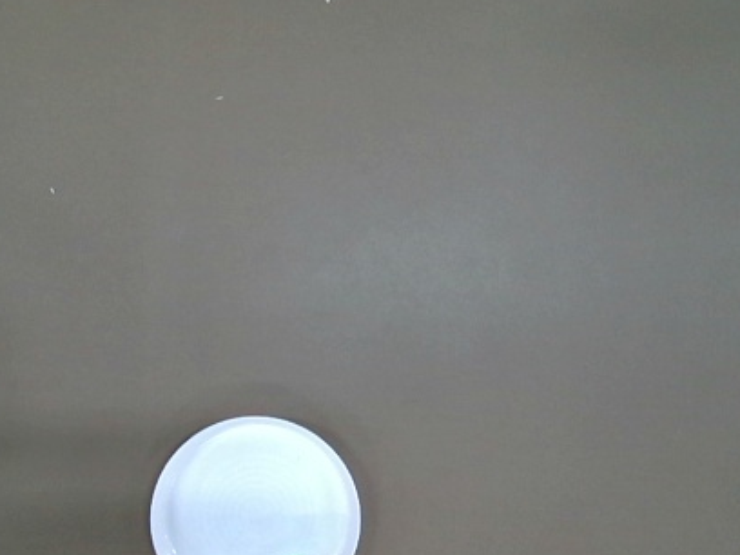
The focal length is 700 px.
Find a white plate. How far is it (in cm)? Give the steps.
Position in the image: (256, 488)
Edges: (151, 520), (360, 520)
Apparent size = 360 - 151 = 209 px
Real size: about 18.4 cm
Distance from the camera = focal length * real size / apparent size = 700 * 18.4 / 209 = 61.6 cm
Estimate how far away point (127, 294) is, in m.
0.620
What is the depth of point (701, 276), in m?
0.637
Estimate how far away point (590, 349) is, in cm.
63.7
